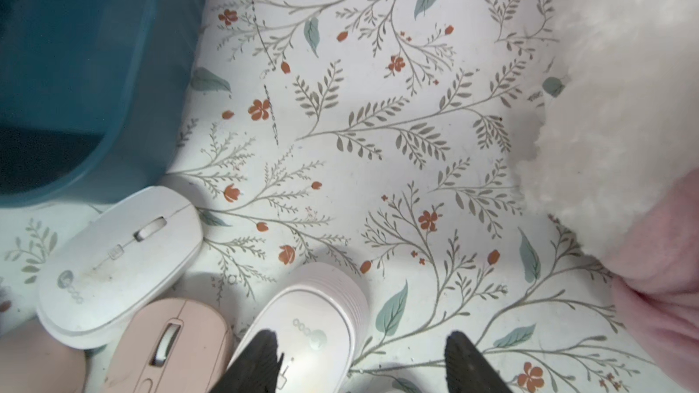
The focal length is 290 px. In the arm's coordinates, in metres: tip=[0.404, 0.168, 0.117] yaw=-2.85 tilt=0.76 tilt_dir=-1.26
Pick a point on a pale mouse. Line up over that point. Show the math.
Pale mouse: at (313, 334)
Spot straight below the gripper: (364, 320)
Error right in the picture ≈ -0.028 m
Error up in the picture ≈ -0.006 m
Picture right, in the arm's axes = (cos(yaw), sin(yaw)) = (cos(-2.85), sin(-2.85)) = (-0.958, -0.287)
Picture up, in the arm's axes = (-sin(yaw), cos(yaw)) = (0.287, -0.958)
Move = error right × picture right + error up × picture up = -0.028 × (-0.958, -0.287) + (-0.006) × (0.287, -0.958) = (0.025, 0.014) m
Goal = tip + move = (0.404, 0.168) + (0.025, 0.014) = (0.429, 0.182) m
Length of the move = √(0.025² + 0.014²) = 0.029 m
Lined up before the move (within 0.02 m)? 0.029 ≥ 0.02, so no
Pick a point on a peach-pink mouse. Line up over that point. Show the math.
Peach-pink mouse: at (161, 362)
Spot straight below the gripper: (364, 320)
Error right in the picture ≈ -0.106 m
Error up in the picture ≈ -0.018 m
Picture right, in the arm's axes = (cos(yaw), sin(yaw)) = (cos(-2.85), sin(-2.85)) = (-0.958, -0.287)
Picture up, in the arm's axes = (-sin(yaw), cos(yaw)) = (0.287, -0.958)
Move = error right × picture right + error up × picture up = -0.106 × (-0.958, -0.287) + (-0.018) × (0.287, -0.958) = (0.096, 0.048) m
Goal = tip + move = (0.404, 0.168) + (0.096, 0.048) = (0.500, 0.216) m
Length of the move = √(0.096² + 0.048²) = 0.107 m
Lined up before the move (within 0.02 m)? 0.107 ≥ 0.02, so no
